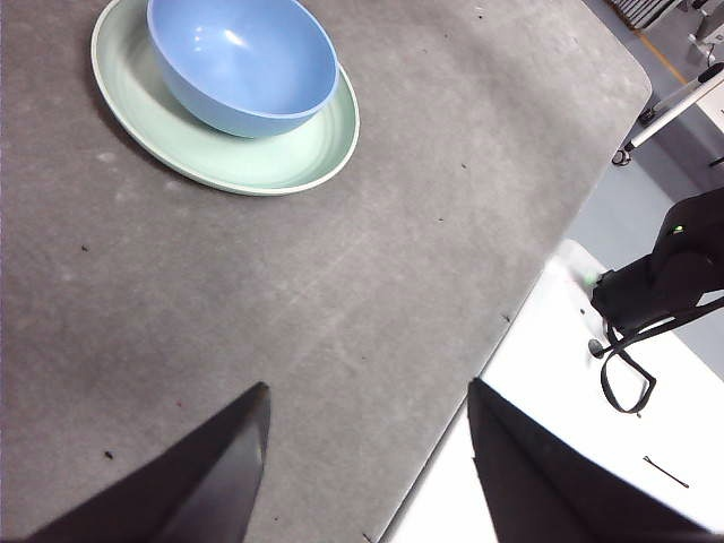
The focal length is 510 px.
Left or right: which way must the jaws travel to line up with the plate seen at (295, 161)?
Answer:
left
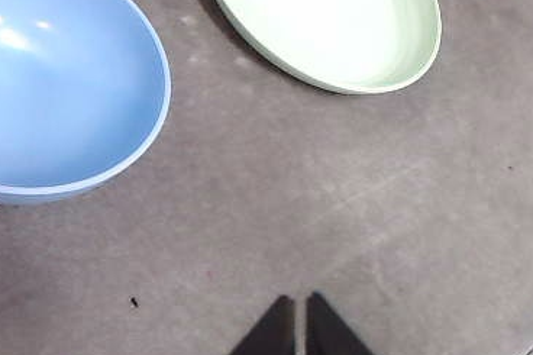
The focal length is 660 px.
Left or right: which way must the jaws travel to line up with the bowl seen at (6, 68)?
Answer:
left
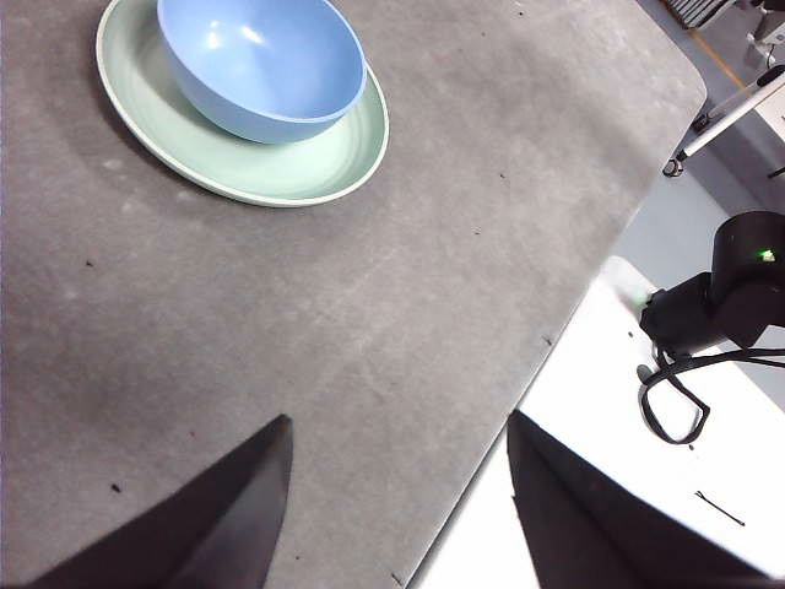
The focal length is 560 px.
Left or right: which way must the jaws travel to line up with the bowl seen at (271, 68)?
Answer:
left
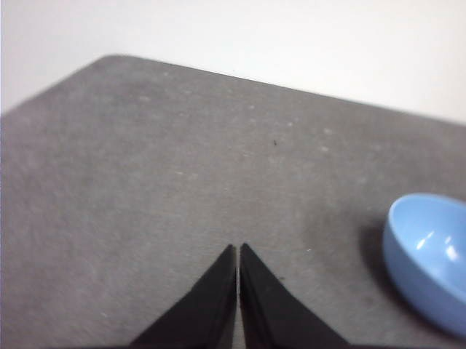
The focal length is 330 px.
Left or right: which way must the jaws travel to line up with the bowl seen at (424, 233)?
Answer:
right
